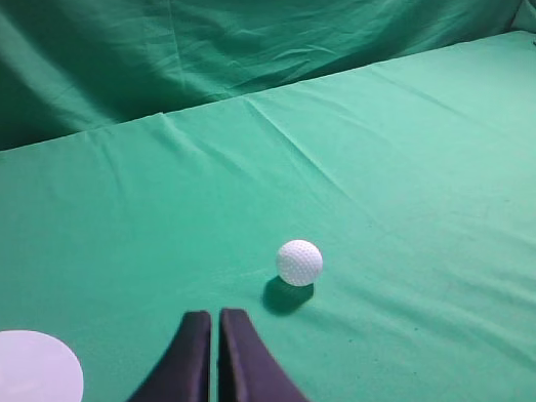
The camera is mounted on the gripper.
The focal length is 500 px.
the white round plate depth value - 33.8 cm
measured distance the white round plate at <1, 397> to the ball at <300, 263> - 23.1 cm
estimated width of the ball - 3.5 cm
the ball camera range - 38.8 cm
